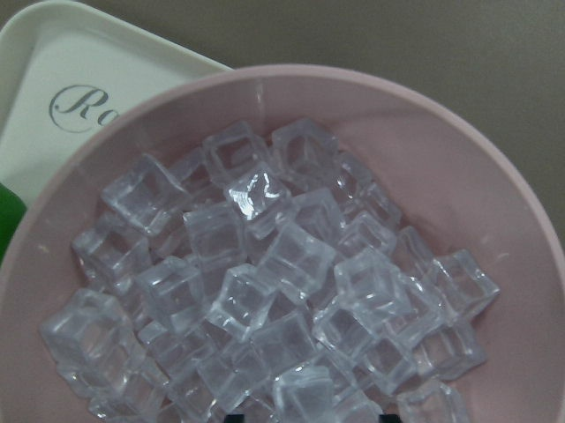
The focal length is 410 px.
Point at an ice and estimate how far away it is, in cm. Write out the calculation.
Location: (434, 403)
Opposite edges: (397, 400), (463, 400)
Size in the image = 463 − 397 = 66 px
Real size ≈ 2.9 cm
Depth = focal length × real size ÷ size in the image = 410 × 2.9 ÷ 66 = 18.0 cm
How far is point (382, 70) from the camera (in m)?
0.23
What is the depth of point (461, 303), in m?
0.18
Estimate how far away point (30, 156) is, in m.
0.22
